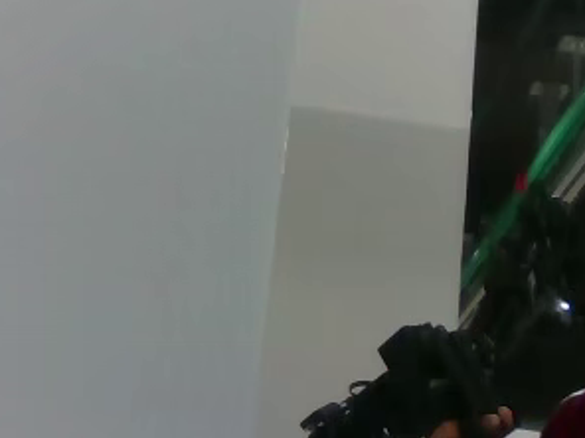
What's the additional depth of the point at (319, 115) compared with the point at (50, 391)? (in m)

Roughly 1.32 m.

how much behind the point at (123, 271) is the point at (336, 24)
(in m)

Roughly 1.35 m.

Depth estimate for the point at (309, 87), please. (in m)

Roughly 2.17 m.

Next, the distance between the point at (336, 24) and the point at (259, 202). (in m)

Roughly 1.36 m.

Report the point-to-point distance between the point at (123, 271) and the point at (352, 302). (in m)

Roughly 1.18 m.

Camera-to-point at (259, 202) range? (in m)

Roughly 0.91 m.

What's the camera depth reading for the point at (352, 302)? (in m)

Roughly 2.02 m.

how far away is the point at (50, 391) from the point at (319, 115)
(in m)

Roughly 1.37 m.

